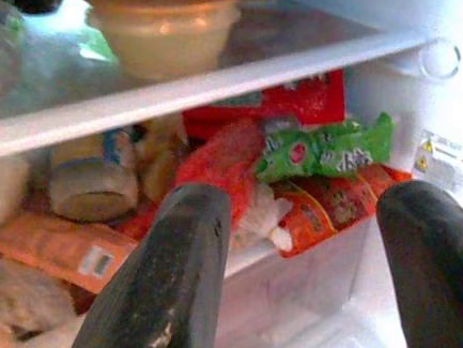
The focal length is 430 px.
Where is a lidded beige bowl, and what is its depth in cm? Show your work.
Position in the image: (163, 21)
Edge pixels: (97, 28), (230, 28)
Apparent size = 230 - 97 = 133 px
Actual size ≈ 10.0 cm
Distance from the camera = focal length × actual size / apparent size = 430 × 10.0 / 133 = 32.3 cm
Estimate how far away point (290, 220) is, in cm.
47.6
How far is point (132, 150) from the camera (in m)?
0.43
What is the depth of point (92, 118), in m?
0.28
